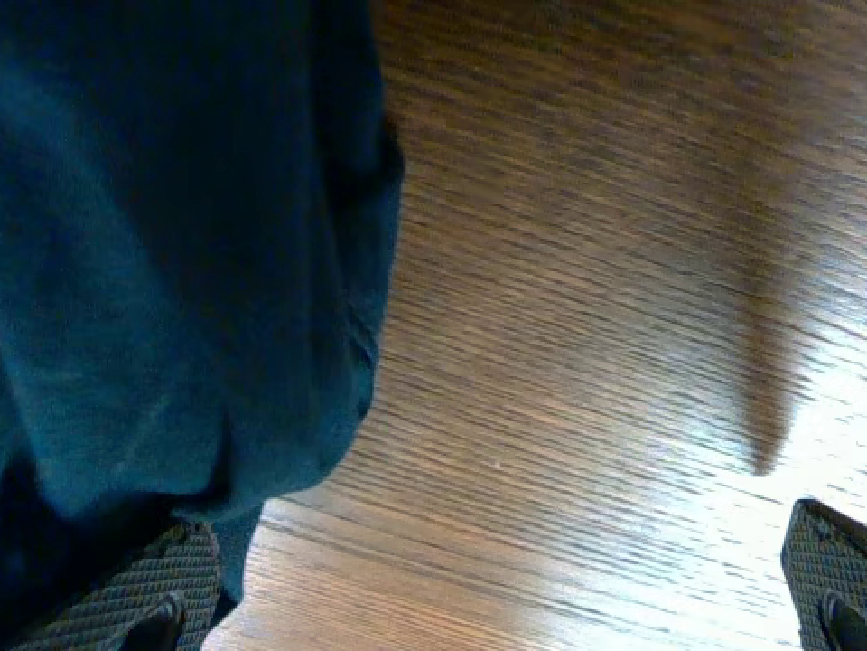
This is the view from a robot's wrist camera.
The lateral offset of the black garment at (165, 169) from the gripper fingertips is 4 cm left.
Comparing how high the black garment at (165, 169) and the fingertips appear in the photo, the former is higher.
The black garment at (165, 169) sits 7 cm from the camera.
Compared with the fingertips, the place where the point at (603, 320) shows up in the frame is higher.
